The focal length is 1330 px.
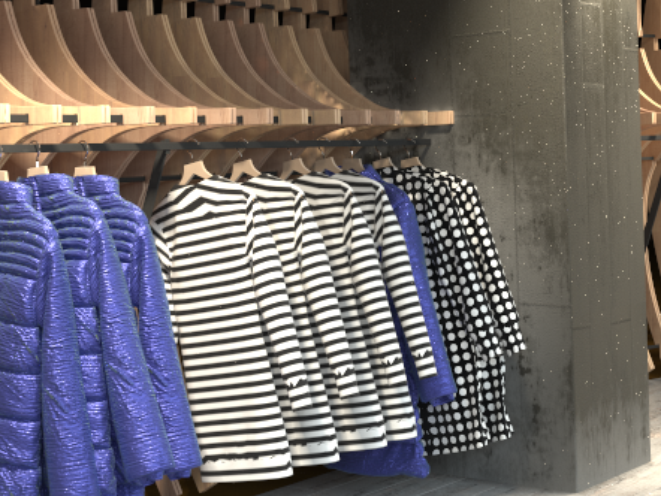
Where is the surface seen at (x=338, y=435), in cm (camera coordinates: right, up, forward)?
(3, -68, 489)

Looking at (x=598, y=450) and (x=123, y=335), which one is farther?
(x=598, y=450)

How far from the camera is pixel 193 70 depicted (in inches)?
215

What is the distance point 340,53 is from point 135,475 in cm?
281

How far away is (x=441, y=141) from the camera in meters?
5.60

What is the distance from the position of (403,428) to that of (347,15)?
1963 mm

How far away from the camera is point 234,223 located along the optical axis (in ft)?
14.6

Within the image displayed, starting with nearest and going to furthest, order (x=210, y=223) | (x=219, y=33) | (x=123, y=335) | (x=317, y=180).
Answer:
(x=123, y=335) < (x=210, y=223) < (x=317, y=180) < (x=219, y=33)

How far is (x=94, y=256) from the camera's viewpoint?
3918 millimetres

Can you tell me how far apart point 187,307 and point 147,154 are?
0.77 meters

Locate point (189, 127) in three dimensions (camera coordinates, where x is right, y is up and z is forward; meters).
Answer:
(-0.52, 0.45, 4.97)

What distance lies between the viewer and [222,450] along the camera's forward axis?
4580mm

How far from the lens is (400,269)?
4.86 m

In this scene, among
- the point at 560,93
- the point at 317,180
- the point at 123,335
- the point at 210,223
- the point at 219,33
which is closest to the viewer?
the point at 123,335

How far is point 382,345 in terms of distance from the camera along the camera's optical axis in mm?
4695

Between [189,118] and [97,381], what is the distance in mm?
977

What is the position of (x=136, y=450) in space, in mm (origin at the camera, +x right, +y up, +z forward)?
(-548, -574, 3870)

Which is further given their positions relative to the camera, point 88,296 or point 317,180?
point 317,180

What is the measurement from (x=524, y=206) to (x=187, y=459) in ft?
6.38

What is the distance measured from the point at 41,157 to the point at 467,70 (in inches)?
71.7

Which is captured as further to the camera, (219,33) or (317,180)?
(219,33)

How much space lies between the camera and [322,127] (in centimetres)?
551

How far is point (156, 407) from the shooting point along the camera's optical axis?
3921 millimetres
